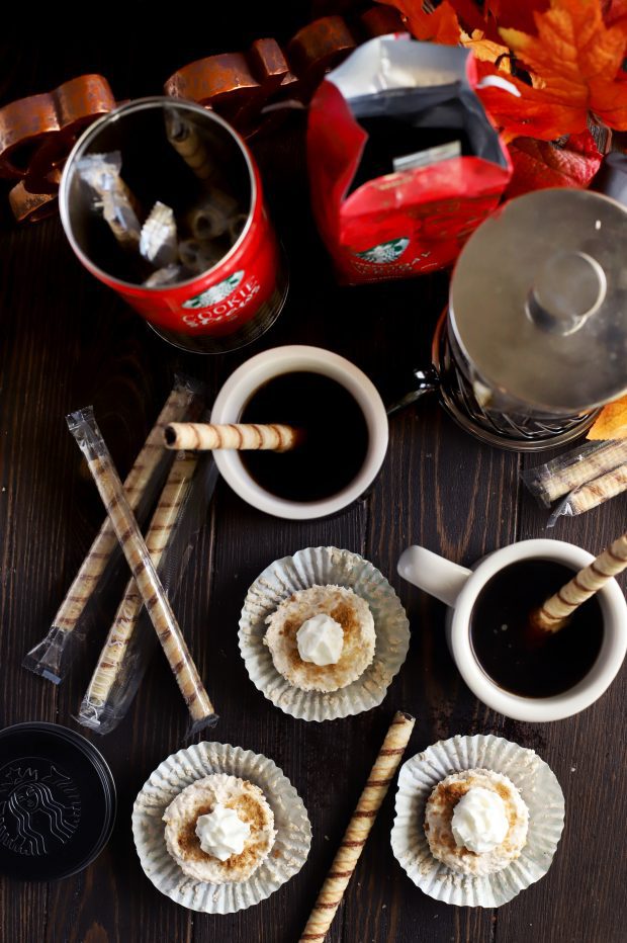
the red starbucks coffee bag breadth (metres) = 0.089
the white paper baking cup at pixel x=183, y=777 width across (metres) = 0.088
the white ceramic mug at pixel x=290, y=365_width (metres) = 0.084
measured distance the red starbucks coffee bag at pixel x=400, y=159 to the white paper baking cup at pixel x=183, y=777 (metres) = 0.342
